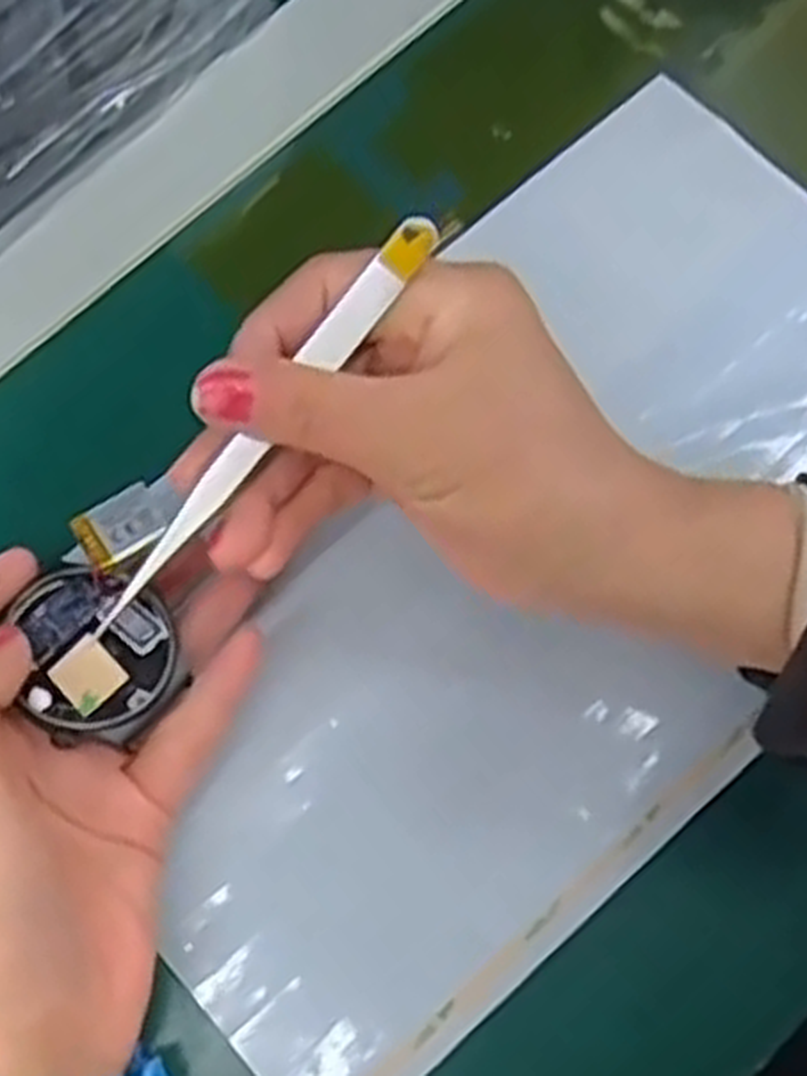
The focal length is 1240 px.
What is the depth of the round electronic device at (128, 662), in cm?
31.5
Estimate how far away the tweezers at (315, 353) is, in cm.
29.9
